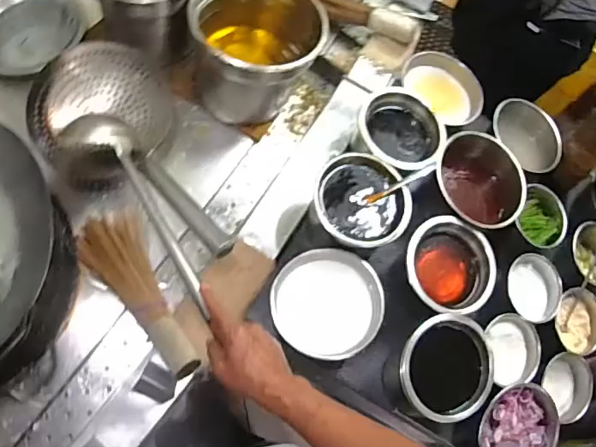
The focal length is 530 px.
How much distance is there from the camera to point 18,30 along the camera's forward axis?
90.7 cm

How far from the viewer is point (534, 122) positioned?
0.961m

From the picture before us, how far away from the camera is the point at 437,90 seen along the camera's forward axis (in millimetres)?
976

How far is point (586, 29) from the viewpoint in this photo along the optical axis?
1026 millimetres

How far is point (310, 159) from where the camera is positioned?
1.001m

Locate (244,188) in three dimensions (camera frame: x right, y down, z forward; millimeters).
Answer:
(-95, -62, 932)

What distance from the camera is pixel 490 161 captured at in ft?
3.055

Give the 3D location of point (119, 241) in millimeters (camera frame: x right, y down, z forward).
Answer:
(-279, 30, 794)

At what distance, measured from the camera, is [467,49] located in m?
1.231

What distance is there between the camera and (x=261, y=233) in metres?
0.862

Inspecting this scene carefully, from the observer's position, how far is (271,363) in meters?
0.620
